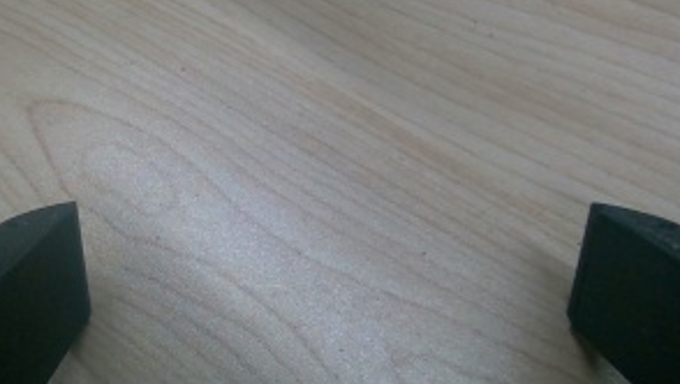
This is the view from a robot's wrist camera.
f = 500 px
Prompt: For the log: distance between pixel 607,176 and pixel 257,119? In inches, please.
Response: ~2.8 inches

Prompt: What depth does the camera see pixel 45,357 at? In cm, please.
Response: ~6.1 centimeters

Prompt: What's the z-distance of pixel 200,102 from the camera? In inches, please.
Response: ~4.1 inches

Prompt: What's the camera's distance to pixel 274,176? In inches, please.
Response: ~3.8 inches

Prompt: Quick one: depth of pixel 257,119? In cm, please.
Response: ~10.3 centimeters

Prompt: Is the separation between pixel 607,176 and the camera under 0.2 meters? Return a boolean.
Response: true

